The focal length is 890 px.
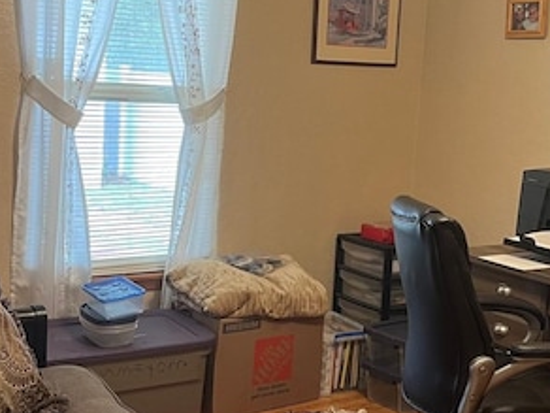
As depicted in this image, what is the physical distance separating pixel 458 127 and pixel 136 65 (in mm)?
1543

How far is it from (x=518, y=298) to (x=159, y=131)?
1.65 meters

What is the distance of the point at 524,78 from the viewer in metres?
3.87

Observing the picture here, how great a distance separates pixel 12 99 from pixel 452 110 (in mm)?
2019

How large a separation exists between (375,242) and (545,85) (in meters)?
1.04

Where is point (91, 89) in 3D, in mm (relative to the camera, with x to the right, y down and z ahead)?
(-704, -451, 3518)

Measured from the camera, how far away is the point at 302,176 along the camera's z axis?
414 centimetres

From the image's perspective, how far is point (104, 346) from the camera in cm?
330

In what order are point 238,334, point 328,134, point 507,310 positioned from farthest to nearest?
point 328,134 > point 238,334 > point 507,310

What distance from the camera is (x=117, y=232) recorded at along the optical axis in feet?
12.4

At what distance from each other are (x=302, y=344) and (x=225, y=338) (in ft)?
1.25

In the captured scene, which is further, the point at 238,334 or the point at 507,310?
the point at 238,334

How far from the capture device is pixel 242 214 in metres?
4.00

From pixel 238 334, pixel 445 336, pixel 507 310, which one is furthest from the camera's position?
pixel 238 334

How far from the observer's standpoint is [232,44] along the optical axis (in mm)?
3818

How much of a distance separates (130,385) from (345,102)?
170cm

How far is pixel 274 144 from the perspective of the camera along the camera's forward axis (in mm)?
4031

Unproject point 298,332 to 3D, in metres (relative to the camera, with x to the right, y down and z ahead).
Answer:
(0.10, 0.52, 3.71)

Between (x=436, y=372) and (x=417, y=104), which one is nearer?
(x=436, y=372)

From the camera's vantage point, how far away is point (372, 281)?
13.5ft

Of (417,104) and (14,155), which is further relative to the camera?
(417,104)

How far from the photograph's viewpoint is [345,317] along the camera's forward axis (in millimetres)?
4216

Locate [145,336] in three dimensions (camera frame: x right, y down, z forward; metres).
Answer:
(-0.49, 0.49, 3.43)
